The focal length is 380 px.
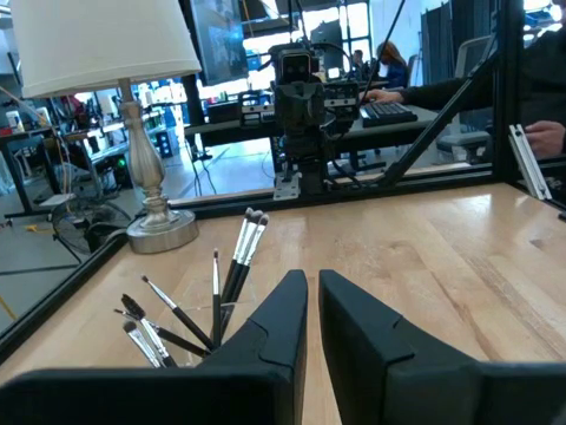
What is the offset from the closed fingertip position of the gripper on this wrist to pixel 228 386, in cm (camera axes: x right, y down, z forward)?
(-1.1, -0.5, -7.5)

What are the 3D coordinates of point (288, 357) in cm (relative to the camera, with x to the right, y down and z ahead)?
(0.1, 2.3, 6.0)

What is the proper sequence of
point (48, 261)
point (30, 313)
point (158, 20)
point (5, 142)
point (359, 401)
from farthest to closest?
point (5, 142) > point (48, 261) > point (158, 20) > point (30, 313) > point (359, 401)

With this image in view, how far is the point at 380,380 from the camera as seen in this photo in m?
0.062

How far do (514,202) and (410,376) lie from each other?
2.314ft

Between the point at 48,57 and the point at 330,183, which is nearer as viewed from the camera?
the point at 48,57

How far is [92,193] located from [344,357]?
3854 mm

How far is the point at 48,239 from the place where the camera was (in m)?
3.495

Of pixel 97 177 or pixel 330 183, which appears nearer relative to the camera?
pixel 330 183

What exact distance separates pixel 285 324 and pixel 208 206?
0.796 metres

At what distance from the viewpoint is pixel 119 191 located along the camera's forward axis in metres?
3.659

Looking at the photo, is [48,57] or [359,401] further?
[48,57]

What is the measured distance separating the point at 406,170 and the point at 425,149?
0.180 ft

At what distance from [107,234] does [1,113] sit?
3.906 m

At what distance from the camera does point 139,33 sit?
1.771ft

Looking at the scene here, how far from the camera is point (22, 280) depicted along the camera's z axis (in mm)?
2696

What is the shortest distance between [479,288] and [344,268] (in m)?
0.164

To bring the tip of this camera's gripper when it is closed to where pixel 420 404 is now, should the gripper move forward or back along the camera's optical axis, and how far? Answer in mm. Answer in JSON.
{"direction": "back", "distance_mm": 60}

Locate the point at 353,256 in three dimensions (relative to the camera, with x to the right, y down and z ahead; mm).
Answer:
(100, 64, 553)

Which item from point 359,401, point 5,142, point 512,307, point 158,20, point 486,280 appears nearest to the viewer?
point 359,401

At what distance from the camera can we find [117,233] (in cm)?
72.5

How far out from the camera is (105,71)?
0.525 meters

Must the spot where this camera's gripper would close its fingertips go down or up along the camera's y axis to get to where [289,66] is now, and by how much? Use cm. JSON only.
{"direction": "up", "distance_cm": 24.4}

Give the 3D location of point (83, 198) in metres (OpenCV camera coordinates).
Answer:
(-1.743, -0.118, 3.263)

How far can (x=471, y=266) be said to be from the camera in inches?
18.90

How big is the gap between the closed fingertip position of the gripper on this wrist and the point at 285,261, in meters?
0.466

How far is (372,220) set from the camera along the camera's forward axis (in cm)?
67.4
